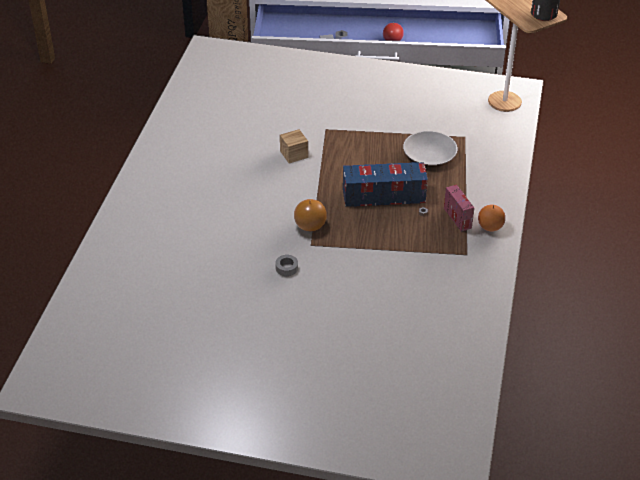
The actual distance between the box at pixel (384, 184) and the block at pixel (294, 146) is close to 0.27 metres.
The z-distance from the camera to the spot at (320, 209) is 2.69 metres.
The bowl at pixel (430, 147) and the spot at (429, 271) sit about 0.45 metres from each other.
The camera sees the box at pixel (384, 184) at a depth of 2.76 metres.
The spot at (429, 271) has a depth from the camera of 2.64 metres.
